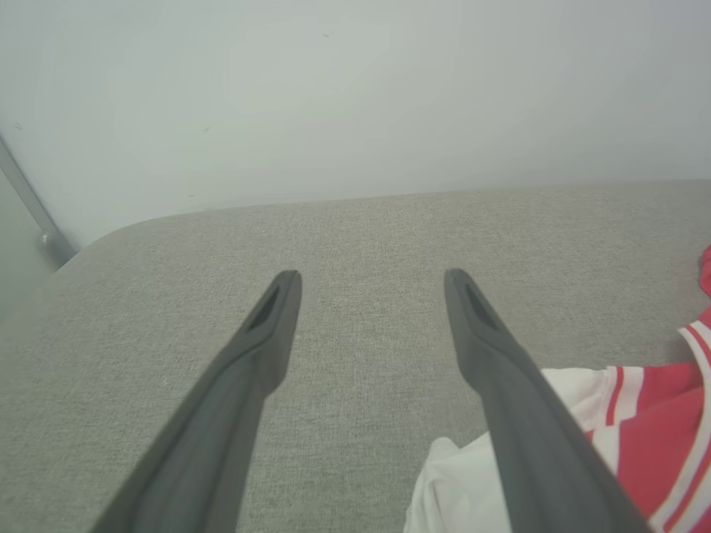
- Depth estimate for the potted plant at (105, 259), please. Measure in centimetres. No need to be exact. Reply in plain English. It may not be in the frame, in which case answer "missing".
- missing
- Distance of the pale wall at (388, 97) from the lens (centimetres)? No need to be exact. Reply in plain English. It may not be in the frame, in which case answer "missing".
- From the lens, the pale wall at (388, 97) is about 53 centimeters away.
